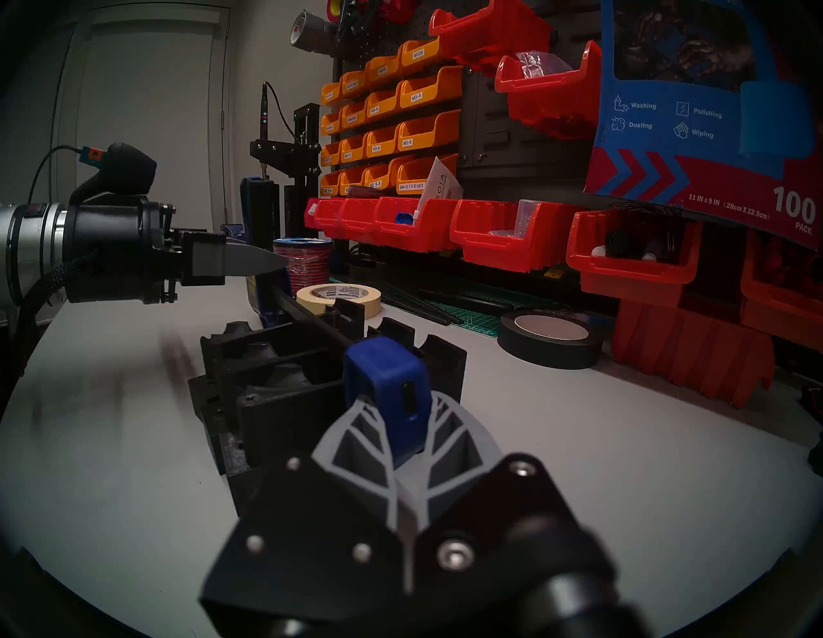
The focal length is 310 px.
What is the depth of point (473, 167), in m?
0.536
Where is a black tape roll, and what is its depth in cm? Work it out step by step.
Position in the image: (544, 337)
Edge pixels: (499, 325), (600, 353)
Size in pixels = sqrt((600 - 499)**2 + (353 - 325)**2) = 105 px
True size ~ 10.4 cm
Depth = focal length * true size / size in pixels = 310 * 10.4 / 105 = 30.7 cm
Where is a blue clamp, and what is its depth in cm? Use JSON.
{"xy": [381, 370], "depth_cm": 11.1}
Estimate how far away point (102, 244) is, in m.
0.171
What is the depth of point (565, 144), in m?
0.416
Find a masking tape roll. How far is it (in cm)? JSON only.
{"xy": [312, 297], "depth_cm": 39.8}
